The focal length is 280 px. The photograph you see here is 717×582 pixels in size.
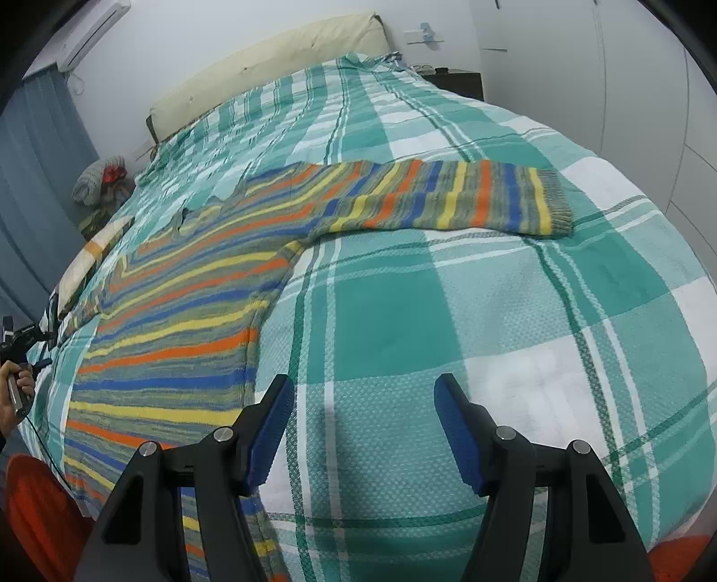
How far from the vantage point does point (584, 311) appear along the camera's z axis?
0.438 ft

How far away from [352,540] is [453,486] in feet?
0.198

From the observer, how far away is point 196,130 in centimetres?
110.7

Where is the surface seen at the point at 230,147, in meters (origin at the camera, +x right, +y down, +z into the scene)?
(-0.513, -0.641, 0.847)

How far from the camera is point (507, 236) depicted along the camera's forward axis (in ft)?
0.615

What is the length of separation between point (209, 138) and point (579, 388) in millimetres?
1701

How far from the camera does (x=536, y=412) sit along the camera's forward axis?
11.7 centimetres

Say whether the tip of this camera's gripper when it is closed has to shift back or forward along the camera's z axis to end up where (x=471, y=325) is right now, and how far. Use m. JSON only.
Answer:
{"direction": "forward", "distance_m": 0.024}

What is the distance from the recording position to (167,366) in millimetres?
194

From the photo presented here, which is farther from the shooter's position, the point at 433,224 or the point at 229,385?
the point at 433,224

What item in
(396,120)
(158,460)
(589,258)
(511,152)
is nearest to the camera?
(158,460)

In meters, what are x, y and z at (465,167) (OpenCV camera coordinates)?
(0.111, -0.155, 0.253)

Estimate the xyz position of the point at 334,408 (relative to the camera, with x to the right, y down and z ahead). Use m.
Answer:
(-0.015, 0.054, 0.146)

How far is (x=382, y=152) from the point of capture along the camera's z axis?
33.3 cm

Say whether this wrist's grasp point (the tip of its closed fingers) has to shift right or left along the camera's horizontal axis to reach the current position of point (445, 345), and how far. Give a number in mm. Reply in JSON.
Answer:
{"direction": "right", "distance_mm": 46}

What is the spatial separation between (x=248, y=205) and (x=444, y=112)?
0.375 m

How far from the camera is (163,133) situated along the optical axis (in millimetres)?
1254

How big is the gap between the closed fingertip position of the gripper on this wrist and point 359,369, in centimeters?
2.6

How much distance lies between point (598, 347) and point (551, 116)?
1.465m

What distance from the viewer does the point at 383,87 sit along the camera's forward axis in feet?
2.720

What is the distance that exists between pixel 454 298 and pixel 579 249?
0.116m

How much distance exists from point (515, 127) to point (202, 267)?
1.466 feet

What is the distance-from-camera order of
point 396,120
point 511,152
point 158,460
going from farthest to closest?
point 396,120
point 511,152
point 158,460

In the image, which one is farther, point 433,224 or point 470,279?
point 433,224

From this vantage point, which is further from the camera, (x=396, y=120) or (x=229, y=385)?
(x=396, y=120)

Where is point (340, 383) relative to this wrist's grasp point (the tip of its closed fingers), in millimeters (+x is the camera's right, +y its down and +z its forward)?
(-13, 4, 24)

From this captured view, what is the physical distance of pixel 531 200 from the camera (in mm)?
198
